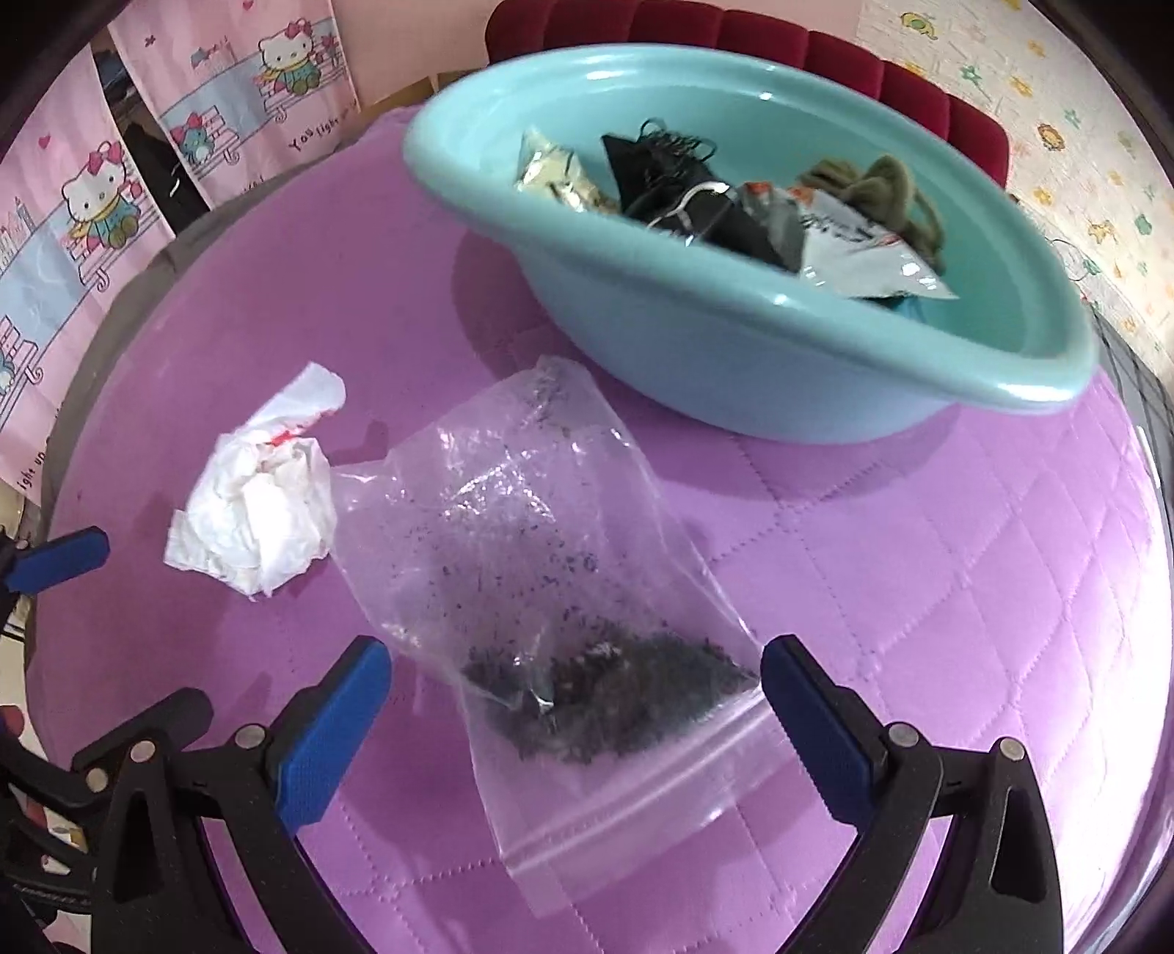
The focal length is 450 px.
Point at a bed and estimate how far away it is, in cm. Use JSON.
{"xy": [954, 587], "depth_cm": 12.9}
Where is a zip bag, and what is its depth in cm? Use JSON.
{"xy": [543, 558], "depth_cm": 14.2}
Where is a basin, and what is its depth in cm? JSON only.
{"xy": [734, 345], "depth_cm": 9.0}
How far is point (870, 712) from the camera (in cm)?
7.0
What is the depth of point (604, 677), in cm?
12.6
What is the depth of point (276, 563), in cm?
11.8
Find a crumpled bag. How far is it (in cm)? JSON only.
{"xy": [253, 506], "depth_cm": 10.9}
